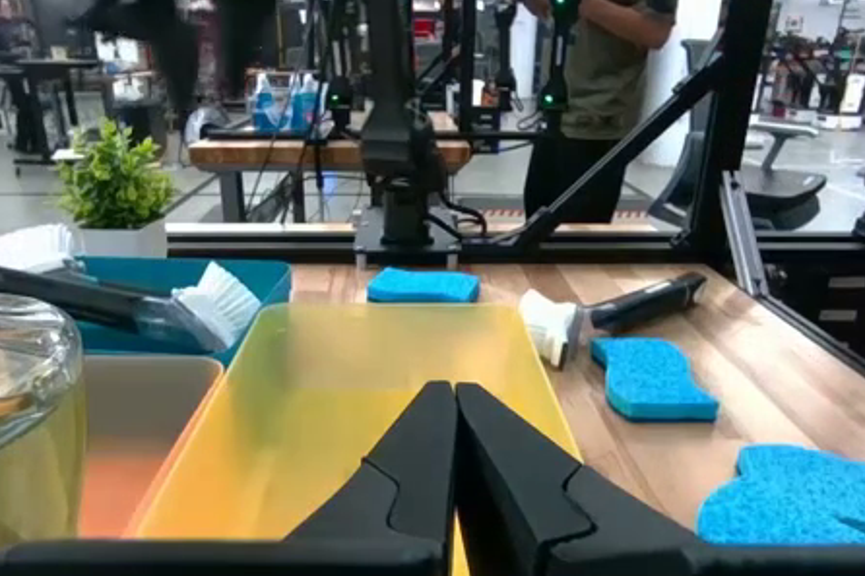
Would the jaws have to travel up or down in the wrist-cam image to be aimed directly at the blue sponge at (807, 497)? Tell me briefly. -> I'd say down.
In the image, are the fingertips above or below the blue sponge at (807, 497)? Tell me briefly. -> The fingertips appear above the blue sponge at (807, 497) in the image.
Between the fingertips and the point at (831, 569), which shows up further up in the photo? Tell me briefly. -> In the photo, the fingertips appear further up.
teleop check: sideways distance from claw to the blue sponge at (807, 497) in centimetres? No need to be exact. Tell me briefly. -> 22cm to the right or so.
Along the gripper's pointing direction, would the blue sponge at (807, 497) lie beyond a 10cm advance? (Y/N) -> Y
